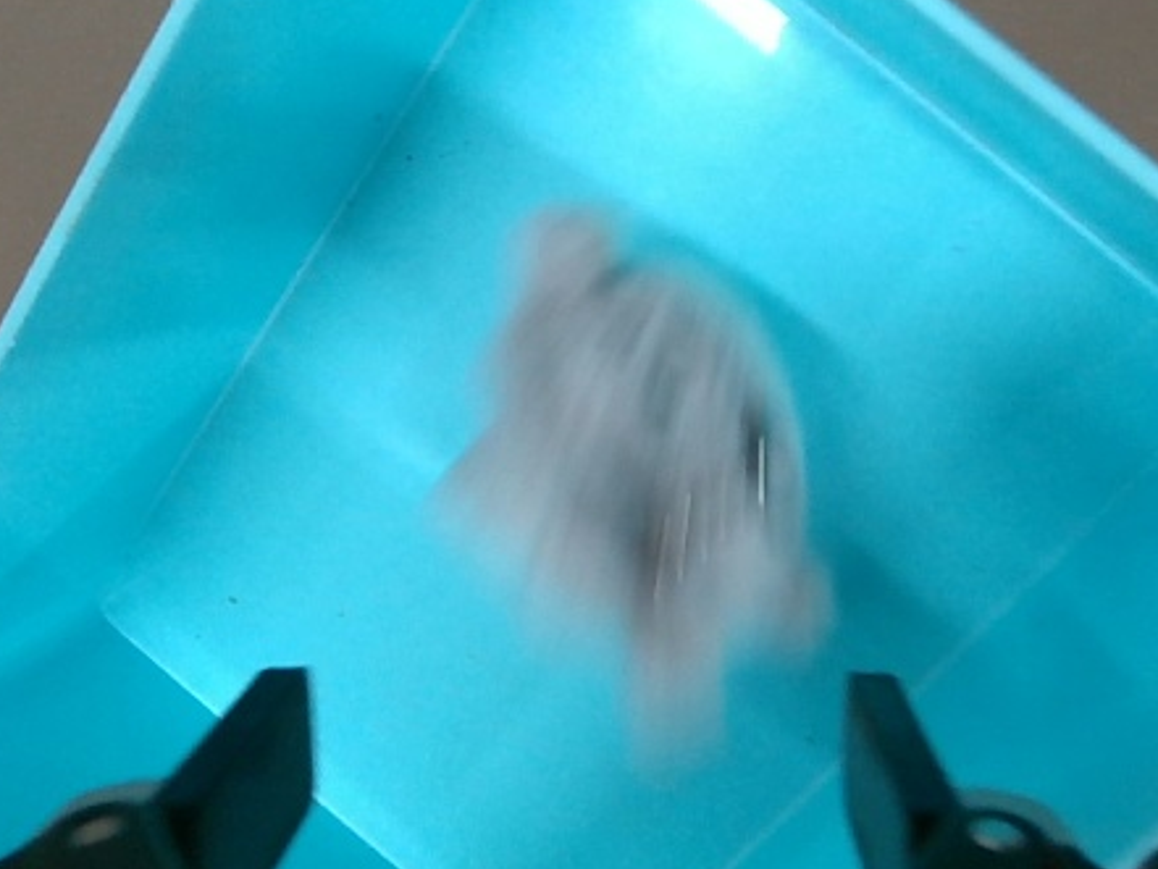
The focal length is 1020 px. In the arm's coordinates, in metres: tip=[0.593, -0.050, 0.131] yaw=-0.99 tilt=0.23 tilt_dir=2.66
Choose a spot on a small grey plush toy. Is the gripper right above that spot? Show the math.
Small grey plush toy: pixel (628, 476)
Spot straight below the gripper: (686, 506)
Offset right in the image: about -0.017 m
Offset up in the image: about 0.007 m
Image right, in the arm's axes = (cos(yaw), sin(yaw)) = (cos(-0.99), sin(-0.99)) = (0.549, -0.836)
Image up, in the arm's axes = (-sin(yaw), cos(yaw)) = (0.836, 0.549)
Move = offset right * image right + offset up * image up = -0.017 * (0.549, -0.836) + 0.007 * (0.836, 0.549) = (-0.003, 0.018) m
New position = tip + move = (0.593, -0.050) + (-0.003, 0.018) = (0.590, -0.032) m
Length of the move = sqrt((-0.003)^2 + 0.018^2) = 0.018 m
Lined up (within 0.02 m)? 0.018 < 0.02, so yes
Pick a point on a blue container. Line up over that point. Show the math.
Blue container: pixel (1143, 513)
Spot straight below the gripper: (686, 506)
Offset right in the image: about 0.117 m
Offset up in the image: about 0.000 m
Image right, in the arm's axes = (cos(yaw), sin(yaw)) = (cos(-0.99), sin(-0.99)) = (0.549, -0.836)
Image up, in the arm's axes = (-sin(yaw), cos(yaw)) = (0.836, 0.549)
Move = offset right * image right + offset up * image up = 0.117 * (0.549, -0.836) + 0.000 * (0.836, 0.549) = (0.064, -0.098) m
New position = tip + move = (0.593, -0.050) + (0.064, -0.098) = (0.657, -0.148) m
Length of the move = sqrt(0.064^2 + (-0.098)^2) = 0.117 m
Lined up before moving (within 0.02 m)? 0.117 >= 0.02, so no
